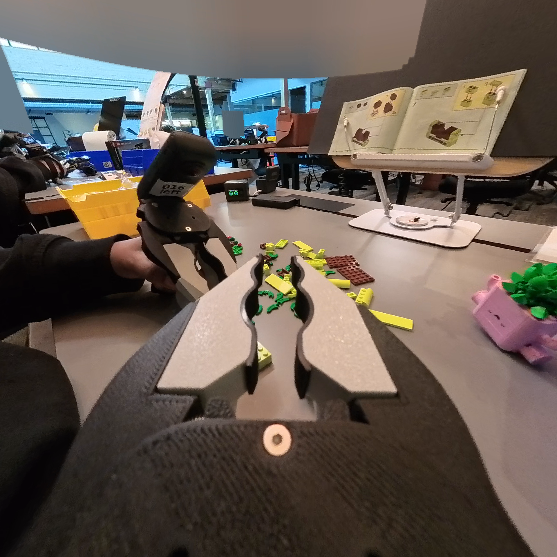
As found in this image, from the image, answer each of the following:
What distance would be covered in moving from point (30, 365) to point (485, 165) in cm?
55.0

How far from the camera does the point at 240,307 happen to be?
0.302ft

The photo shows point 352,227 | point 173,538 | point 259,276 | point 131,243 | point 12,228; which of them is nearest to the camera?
point 173,538

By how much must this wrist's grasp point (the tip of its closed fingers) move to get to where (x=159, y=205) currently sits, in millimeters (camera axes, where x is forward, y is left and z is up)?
(102, 130, 65)

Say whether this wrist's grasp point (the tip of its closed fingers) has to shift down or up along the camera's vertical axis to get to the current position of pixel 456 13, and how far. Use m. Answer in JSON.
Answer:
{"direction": "up", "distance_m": 0.376}

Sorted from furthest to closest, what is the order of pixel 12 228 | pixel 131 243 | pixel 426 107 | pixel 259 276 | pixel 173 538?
pixel 12 228
pixel 426 107
pixel 131 243
pixel 259 276
pixel 173 538

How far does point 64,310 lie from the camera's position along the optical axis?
289 millimetres

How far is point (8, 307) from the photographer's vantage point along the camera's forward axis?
254 millimetres

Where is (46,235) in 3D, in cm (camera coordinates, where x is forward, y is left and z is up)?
(27.3, 27.2, 5.1)

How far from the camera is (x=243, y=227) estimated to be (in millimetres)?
559

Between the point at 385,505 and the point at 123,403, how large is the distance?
0.06m

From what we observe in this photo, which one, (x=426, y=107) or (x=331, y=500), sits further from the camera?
(x=426, y=107)

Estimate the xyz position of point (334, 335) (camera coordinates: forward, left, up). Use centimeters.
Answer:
(8.0, -1.9, -1.9)

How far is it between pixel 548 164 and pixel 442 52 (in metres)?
1.45

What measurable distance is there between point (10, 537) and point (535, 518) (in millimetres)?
268

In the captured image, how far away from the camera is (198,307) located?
92 millimetres

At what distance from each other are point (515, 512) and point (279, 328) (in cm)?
19.5

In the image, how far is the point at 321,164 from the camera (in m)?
2.08

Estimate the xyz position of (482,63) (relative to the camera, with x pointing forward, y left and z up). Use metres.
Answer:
(0.326, -0.284, 0.299)

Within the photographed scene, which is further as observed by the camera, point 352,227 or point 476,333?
point 352,227

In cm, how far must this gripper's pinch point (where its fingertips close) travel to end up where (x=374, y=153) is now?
37.8

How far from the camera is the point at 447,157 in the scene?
1.116 feet

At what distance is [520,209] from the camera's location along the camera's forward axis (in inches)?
103.44

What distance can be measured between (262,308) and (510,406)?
0.23m

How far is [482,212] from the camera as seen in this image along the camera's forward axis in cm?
245.7

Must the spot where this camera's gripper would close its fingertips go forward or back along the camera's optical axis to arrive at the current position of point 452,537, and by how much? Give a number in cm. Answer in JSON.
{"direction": "back", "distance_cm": 11.4}

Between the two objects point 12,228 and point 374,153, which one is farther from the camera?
point 12,228
